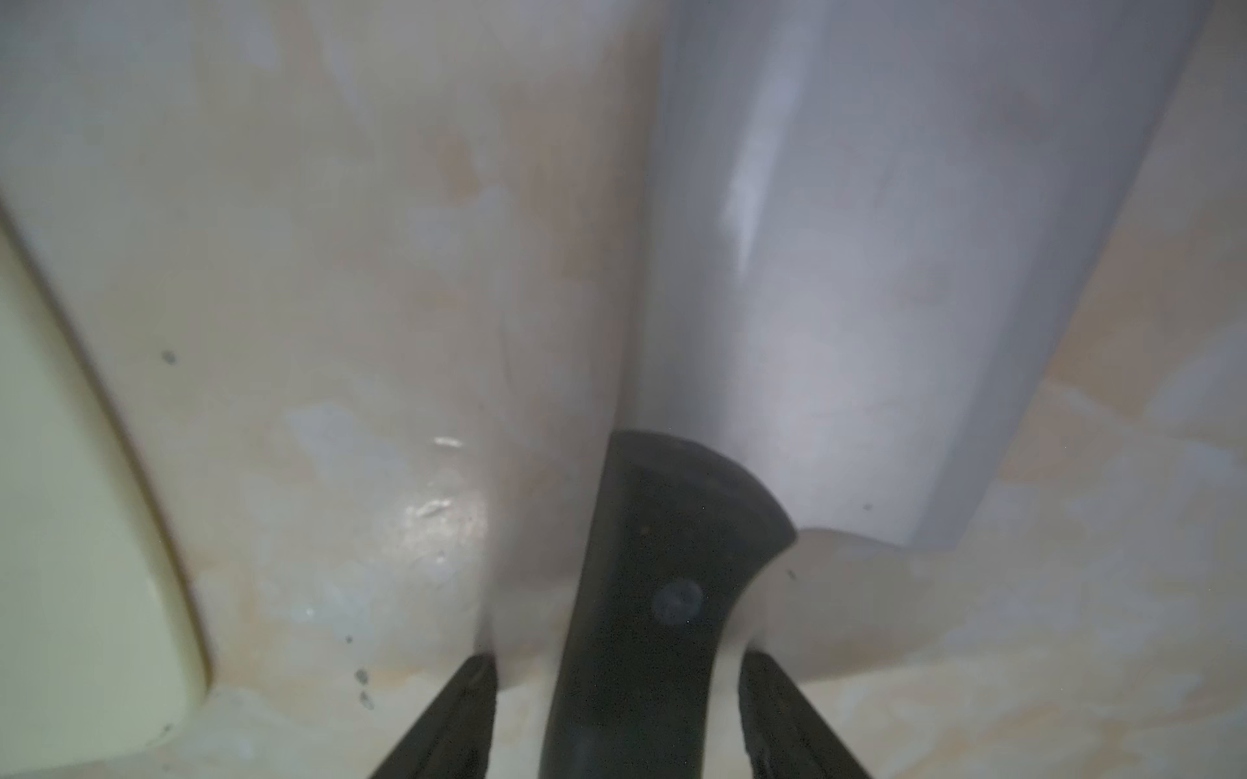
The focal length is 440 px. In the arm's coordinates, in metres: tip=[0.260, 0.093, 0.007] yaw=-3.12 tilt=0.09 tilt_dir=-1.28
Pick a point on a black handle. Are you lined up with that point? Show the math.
Black handle: pixel (690, 526)
Spot straight below the gripper: (620, 649)
Error right in the picture ≈ 0.011 m
Error up in the picture ≈ 0.038 m
Picture right, in the arm's axes = (cos(yaw), sin(yaw)) = (cos(-3.12), sin(-3.12)) = (-1.000, -0.022)
Picture up, in the arm's axes = (-sin(yaw), cos(yaw)) = (0.022, -1.000)
Move = error right × picture right + error up × picture up = 0.011 × (-1.000, -0.022) + 0.038 × (0.022, -1.000) = (-0.010, -0.038) m
New position = tip + move = (0.260, 0.093) + (-0.010, -0.038) = (0.250, 0.055) m
Length of the move = √((-0.010)² + (-0.038)²) = 0.039 m
Lined up (within 0.02 m)? 0.039 ≥ 0.02, so no
